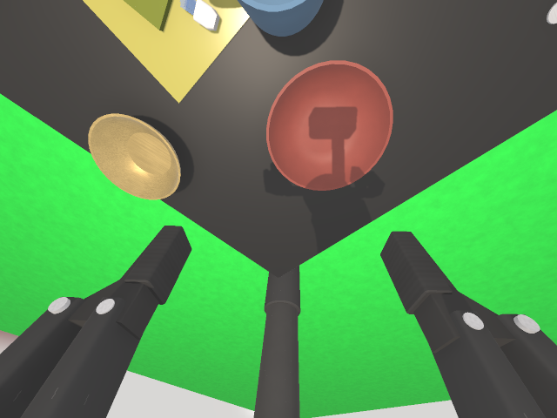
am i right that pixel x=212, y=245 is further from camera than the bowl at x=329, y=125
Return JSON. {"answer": true}
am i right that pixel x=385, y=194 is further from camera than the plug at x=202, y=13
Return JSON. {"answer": true}
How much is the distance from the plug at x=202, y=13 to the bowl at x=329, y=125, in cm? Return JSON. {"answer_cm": 17.5}
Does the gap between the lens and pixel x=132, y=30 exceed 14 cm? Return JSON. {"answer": true}
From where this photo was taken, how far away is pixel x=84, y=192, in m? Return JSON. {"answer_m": 1.180}
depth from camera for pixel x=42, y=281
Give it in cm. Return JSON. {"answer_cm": 177.4}
